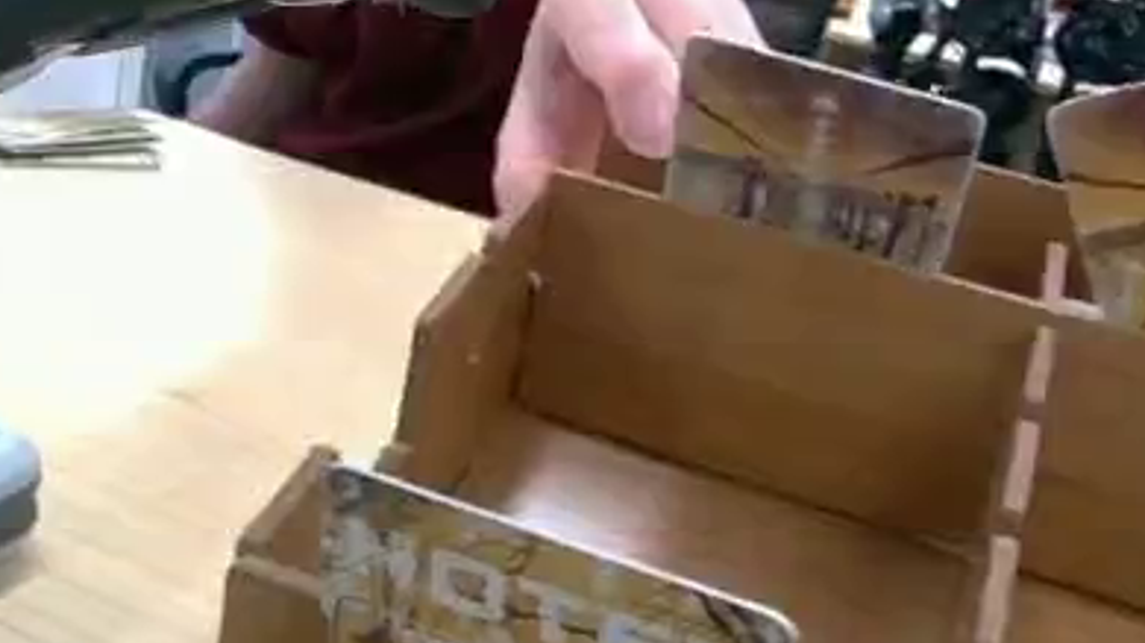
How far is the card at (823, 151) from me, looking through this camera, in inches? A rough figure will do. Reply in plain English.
The range from the camera to the card at (823, 151) is 9 in.
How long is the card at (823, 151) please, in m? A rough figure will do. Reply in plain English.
The estimate for the length of the card at (823, 151) is 0.06 m.
